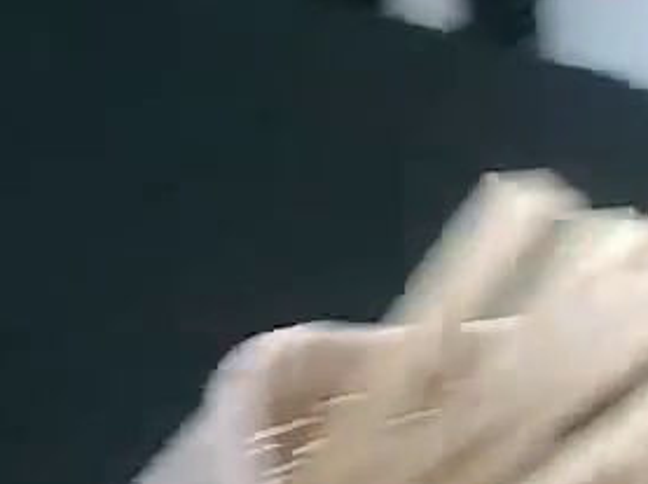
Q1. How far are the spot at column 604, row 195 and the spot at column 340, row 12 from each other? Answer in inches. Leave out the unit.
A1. 4.8

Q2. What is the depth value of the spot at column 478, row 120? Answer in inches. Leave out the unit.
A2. 16.6

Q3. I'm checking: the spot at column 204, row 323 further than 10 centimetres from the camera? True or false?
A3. true

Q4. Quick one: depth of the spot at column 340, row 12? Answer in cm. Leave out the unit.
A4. 41.6

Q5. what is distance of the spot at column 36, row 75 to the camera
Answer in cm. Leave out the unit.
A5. 34.9

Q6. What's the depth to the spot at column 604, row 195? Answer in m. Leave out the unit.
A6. 0.433

